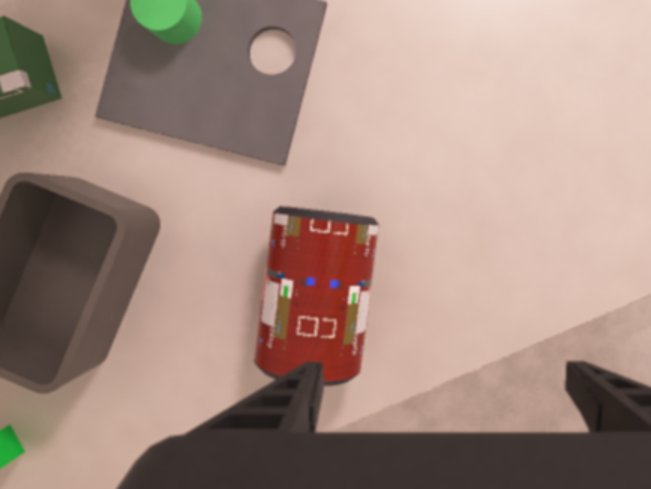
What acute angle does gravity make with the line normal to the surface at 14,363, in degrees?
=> 89°
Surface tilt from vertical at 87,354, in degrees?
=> 0°
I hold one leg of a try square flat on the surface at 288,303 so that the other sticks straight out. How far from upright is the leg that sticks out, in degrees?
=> 22°
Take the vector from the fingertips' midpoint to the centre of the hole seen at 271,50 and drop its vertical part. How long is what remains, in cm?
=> 19.0 cm
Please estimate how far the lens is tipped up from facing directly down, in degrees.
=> 7°
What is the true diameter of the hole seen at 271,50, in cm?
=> 3.7 cm
